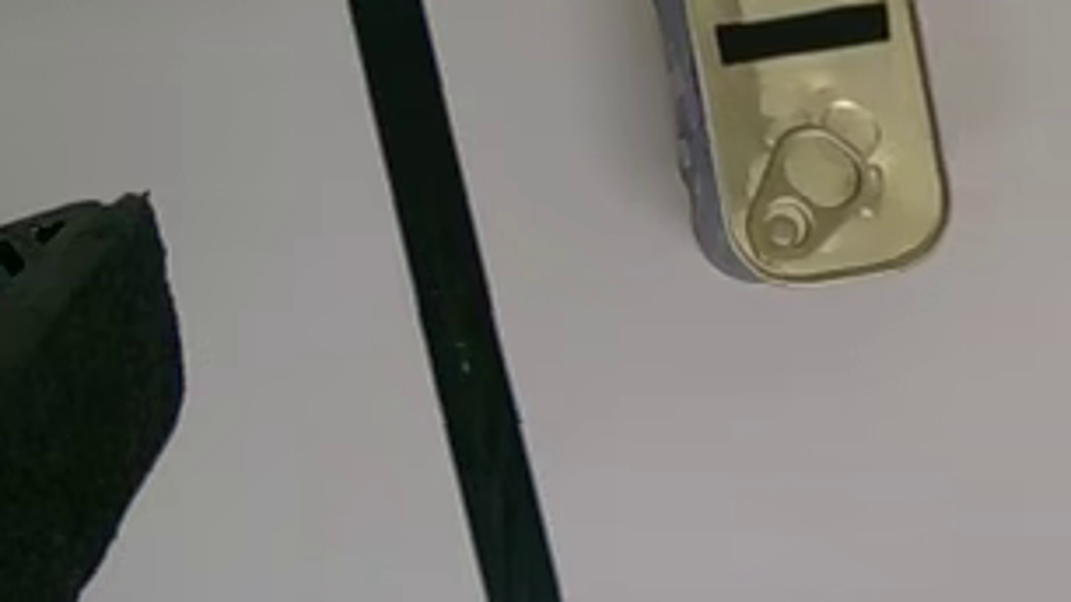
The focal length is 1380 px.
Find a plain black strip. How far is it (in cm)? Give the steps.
Position in the image: (855, 22)
Opposite edges: (720, 46), (886, 19)
Span in the image = sqrt((886 - 720)**2 + (46 - 19)**2) = 168 px
Physical span ~ 4.1 cm
Depth = focal length * physical span / span in the image = 1380 * 4.1 / 168 = 33.7 cm
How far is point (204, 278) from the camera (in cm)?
33.2
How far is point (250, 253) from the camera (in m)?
0.335
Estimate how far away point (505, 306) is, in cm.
34.8
